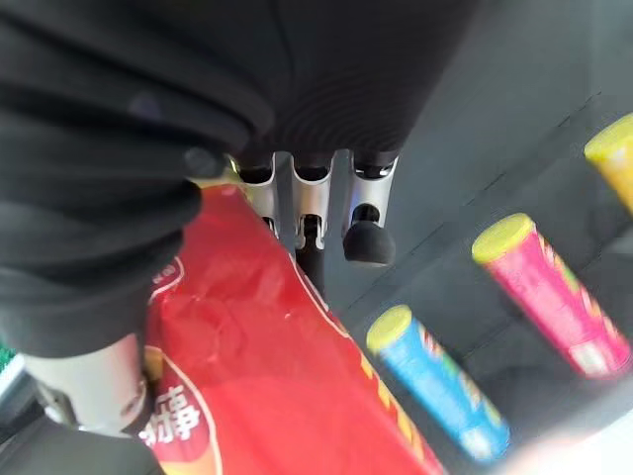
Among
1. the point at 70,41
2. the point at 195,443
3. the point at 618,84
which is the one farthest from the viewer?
the point at 618,84

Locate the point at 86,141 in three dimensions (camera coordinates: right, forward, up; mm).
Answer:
(-32, 46, 17)

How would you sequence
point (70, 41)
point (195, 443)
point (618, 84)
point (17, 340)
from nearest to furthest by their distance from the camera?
point (70, 41), point (17, 340), point (195, 443), point (618, 84)

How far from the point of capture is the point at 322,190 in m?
0.134

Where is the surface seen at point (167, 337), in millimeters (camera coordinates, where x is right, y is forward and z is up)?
(-41, 97, -26)

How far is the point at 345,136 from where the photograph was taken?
0.253 ft

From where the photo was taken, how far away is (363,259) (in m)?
0.119

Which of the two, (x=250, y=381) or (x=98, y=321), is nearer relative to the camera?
(x=98, y=321)

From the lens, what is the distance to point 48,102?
0.137 ft

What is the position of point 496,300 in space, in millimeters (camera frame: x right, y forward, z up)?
(340, 542, -82)

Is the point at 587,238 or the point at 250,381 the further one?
the point at 587,238

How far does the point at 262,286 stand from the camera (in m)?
0.110

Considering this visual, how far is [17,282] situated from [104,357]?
0.083ft

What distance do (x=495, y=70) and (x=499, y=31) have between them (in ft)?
0.171

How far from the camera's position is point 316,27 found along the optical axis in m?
0.044

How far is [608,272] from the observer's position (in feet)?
1.624

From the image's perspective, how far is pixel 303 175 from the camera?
12.5 cm

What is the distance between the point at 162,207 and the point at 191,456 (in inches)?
2.77

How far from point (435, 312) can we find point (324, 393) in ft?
1.728

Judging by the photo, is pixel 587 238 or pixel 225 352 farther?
pixel 587 238

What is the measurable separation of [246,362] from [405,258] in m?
0.501

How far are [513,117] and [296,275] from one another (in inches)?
20.79

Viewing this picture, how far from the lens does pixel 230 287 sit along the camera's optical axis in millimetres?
108
